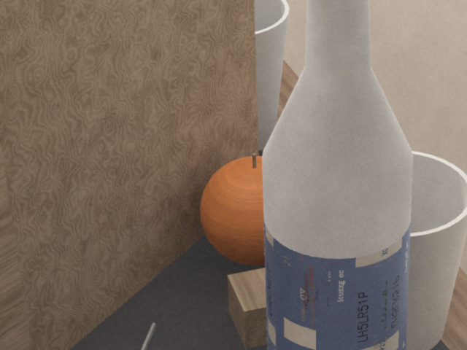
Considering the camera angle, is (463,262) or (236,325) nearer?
(236,325)

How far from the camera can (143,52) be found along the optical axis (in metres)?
0.878

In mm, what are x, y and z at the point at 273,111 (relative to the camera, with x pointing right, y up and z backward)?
(30, 47, -1082)

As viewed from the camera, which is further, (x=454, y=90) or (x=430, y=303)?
(x=454, y=90)

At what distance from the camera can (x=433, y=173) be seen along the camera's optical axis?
89.0 cm

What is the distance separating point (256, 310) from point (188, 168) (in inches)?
4.79

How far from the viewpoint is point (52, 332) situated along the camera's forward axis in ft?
2.903

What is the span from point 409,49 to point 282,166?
893 mm

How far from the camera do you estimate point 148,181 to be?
0.925 m

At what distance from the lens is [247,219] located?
0.929 metres

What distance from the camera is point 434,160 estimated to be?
0.887 metres

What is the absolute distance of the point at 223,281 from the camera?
3.143 feet

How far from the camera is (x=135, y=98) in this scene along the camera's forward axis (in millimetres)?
885

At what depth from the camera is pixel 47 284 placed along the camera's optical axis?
0.866m

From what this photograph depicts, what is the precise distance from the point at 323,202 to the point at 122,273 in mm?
257

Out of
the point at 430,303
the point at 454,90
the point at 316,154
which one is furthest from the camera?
the point at 454,90

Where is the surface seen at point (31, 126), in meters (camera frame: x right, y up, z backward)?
(-0.112, 0.027, -0.810)

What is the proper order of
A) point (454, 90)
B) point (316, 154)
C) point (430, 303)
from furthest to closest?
point (454, 90) → point (430, 303) → point (316, 154)

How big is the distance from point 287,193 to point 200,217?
0.281 meters

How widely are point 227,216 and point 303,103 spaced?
241 millimetres

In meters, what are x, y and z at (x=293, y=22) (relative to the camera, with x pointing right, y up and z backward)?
(0.079, 0.201, -1.916)

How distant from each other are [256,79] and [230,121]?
3.7cm
